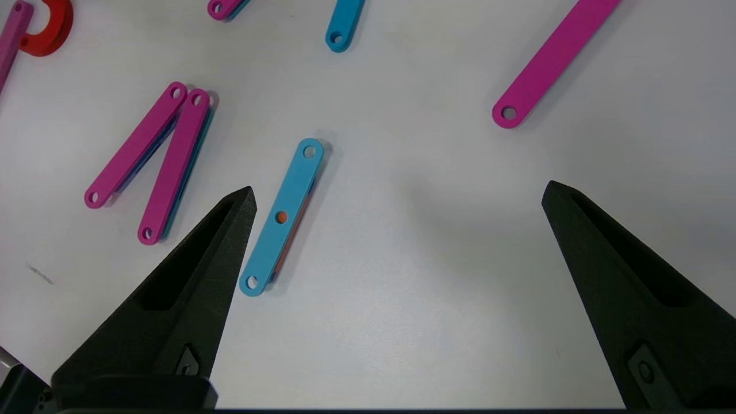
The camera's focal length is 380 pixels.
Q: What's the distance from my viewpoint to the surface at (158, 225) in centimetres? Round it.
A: 29
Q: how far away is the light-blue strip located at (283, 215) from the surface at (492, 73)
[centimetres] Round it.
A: 17
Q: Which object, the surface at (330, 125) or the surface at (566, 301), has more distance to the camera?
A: surface at (330, 125)
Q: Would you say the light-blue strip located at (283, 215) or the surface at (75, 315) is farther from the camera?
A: surface at (75, 315)
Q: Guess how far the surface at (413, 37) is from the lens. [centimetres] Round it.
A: 27
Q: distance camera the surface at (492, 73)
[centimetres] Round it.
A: 25
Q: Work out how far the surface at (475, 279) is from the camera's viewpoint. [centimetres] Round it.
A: 24
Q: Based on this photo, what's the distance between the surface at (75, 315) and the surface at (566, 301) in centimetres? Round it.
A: 38
